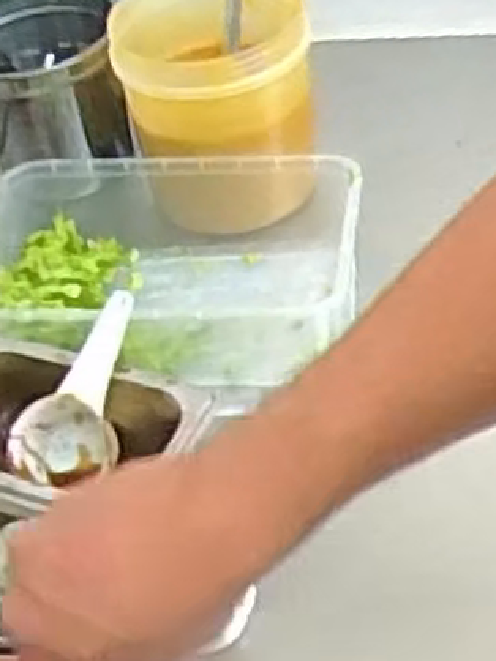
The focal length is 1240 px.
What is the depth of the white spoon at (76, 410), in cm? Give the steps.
Edge pixels: (134, 297), (9, 464)
True size across the line of sight ≈ 12.0 cm
Apparent size = √((134 - 9)² + (464 - 297)²) = 209 px
Depth = focal length · true size / apparent size = 1240 · 12.0 / 209 = 71.2 cm
